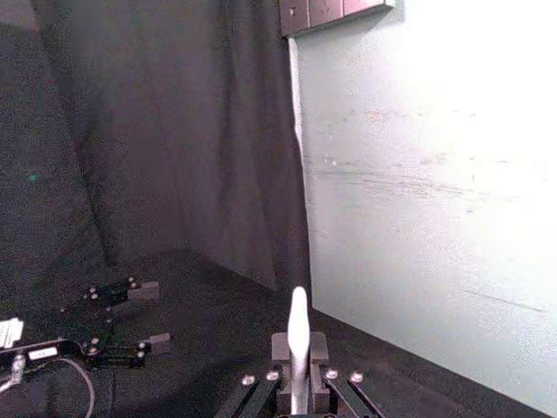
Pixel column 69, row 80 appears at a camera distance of 665 mm.
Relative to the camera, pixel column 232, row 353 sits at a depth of 472 mm.
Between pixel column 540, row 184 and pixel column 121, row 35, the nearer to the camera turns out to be pixel column 540, row 184.
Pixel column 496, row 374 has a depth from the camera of 671 mm.
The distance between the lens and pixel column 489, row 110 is 581 mm.
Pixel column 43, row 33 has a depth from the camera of 628 mm.
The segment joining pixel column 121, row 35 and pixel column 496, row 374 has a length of 980 mm.
